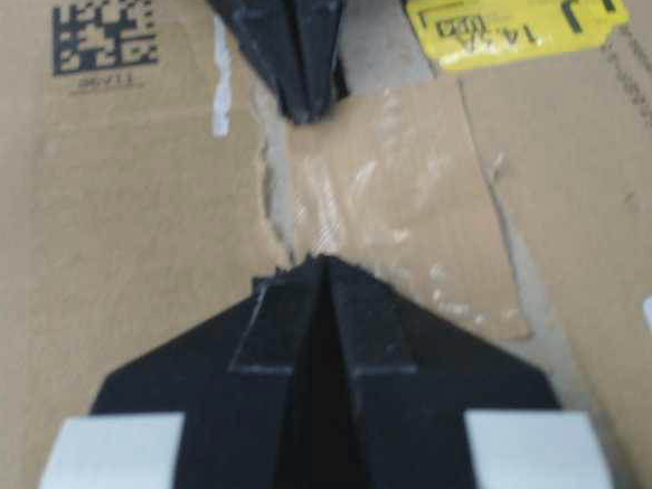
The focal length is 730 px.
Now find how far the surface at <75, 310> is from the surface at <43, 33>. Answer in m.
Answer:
0.080
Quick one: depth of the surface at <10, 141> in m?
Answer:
0.168
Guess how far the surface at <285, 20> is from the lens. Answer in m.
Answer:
0.157
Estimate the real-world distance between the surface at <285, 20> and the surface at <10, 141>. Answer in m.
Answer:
0.069
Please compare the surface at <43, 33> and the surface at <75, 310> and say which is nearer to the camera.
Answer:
surface at <75, 310>
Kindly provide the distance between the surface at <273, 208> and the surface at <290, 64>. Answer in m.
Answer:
0.032
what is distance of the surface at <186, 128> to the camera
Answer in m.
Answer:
0.169
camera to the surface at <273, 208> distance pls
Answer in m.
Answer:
0.157
